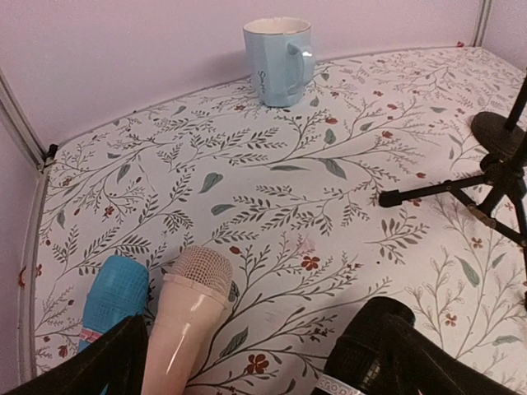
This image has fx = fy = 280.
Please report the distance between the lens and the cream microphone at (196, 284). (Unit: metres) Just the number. 0.165
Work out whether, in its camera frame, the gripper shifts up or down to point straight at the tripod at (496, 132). up
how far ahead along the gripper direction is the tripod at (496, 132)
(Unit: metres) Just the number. 0.242
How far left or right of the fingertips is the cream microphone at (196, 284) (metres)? left by 0.041
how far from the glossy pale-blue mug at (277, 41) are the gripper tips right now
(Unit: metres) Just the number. 0.295
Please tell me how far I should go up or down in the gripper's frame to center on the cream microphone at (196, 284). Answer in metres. down by 0.035
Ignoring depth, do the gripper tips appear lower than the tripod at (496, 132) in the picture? yes
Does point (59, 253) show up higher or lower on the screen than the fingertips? higher
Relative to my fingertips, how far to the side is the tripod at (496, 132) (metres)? right by 0.333
